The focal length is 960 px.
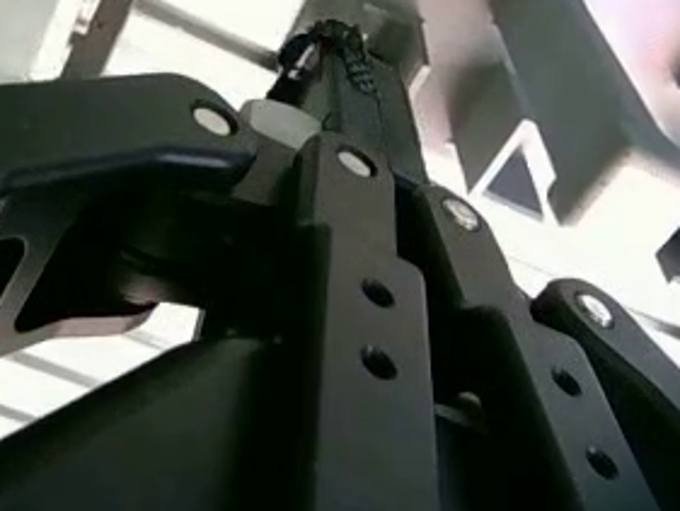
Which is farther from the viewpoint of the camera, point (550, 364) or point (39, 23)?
point (39, 23)

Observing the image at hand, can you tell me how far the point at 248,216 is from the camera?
0.115m

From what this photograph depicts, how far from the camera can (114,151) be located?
0.101m

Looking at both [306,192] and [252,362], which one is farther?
[306,192]

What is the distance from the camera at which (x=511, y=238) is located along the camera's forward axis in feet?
1.414

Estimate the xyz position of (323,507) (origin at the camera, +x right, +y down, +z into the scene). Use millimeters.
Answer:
(-1, 18, 70)

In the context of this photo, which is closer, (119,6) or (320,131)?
(320,131)

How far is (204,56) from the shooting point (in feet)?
1.213

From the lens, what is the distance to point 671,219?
24.4cm

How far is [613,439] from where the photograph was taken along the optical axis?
3.77 inches

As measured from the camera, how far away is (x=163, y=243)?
112 mm

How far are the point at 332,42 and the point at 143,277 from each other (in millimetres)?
73

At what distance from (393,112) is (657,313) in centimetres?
34.2

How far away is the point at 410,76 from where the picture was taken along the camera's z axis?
1.093ft

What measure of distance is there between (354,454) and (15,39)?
136 millimetres

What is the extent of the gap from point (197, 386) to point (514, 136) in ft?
0.912

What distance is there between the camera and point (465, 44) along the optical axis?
36.6 cm

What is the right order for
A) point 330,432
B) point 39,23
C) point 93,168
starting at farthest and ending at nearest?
point 39,23 > point 93,168 > point 330,432

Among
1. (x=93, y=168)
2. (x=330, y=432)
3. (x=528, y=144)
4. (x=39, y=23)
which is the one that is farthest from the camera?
(x=528, y=144)

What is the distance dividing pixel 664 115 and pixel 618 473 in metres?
0.325

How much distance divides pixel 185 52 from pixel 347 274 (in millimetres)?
288

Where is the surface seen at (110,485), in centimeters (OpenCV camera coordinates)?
(-1.7, 1.7, 7.1)

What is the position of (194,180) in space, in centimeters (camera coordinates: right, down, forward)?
(-1.7, -0.9, 11.0)
